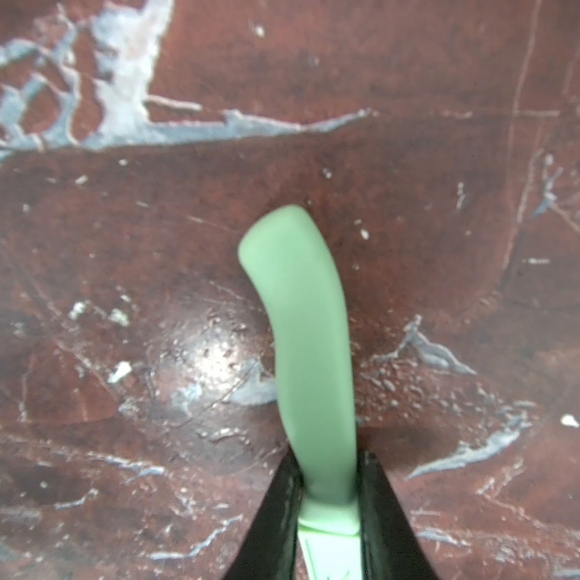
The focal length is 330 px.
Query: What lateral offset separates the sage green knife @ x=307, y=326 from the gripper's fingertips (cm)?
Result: For the sage green knife @ x=307, y=326: 0.5 centimeters left.
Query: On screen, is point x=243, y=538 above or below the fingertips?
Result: In the photo, point x=243, y=538 is below the fingertips.
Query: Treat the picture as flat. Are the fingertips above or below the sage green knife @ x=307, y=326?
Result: The fingertips appear below the sage green knife @ x=307, y=326 in the picture.
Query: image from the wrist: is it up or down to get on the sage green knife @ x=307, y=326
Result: Move up in the image.
